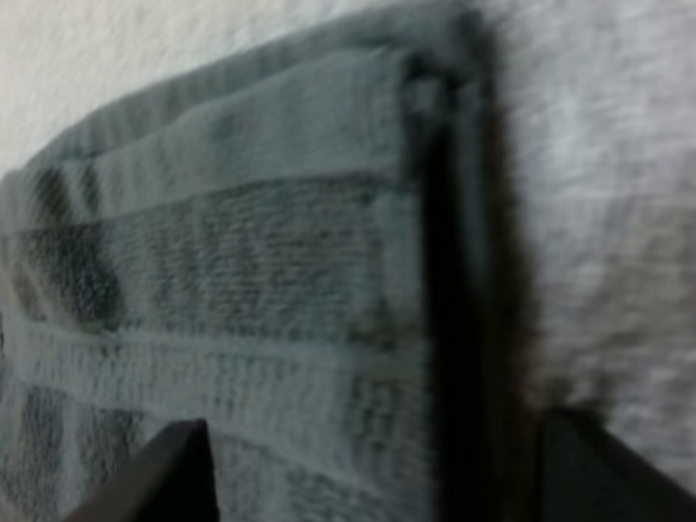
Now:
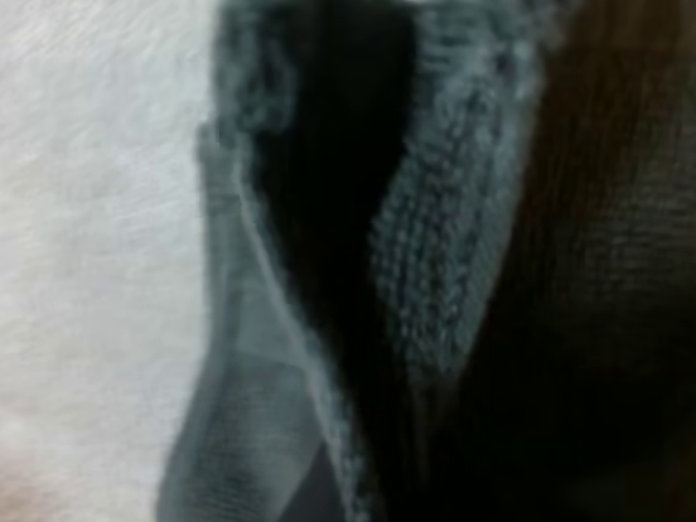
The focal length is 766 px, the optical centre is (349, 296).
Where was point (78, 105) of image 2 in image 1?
[2, 150]
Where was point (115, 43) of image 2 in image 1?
[11, 96]
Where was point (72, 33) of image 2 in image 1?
out of view
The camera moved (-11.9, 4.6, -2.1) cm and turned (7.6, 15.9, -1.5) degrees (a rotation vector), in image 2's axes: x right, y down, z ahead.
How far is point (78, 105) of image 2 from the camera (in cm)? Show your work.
Same point in image 1: (2, 150)
Lens distortion: small
With the camera's turn undone = (2, 150) rotated by (-7.6, -15.9, 1.5) degrees = (-286, 223)
Shift in x = -286 − 78 = -364 px
Pixels from centre = -286 − 349 = -635 px
Depth = (focal length × move right − pixels from centre × move ahead) / shift = (766 × (-11.9) − (-635) × (-2.1)) / (-364) = (-9115.4 − 1333.5) / (-364) = -10448.9 / (-364) = 28.7 cm
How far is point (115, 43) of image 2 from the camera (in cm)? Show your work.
Same point in image 1: (11, 96)
Lens distortion: small
With the camera's turn undone = (11, 96) rotated by (-7.6, -15.9, 1.5) degrees = (-266, 163)
Shift in x = -266 − 115 = -381 px
Pixels from centre = -266 − 349 = -615 px
Depth = (focal length × move right − pixels from centre × move ahead) / shift = (766 × (-11.9) − (-615) × (-2.1)) / (-381) = (-9115.4 − 1291.5) / (-381) = -10406.9 / (-381) = 27.3 cm
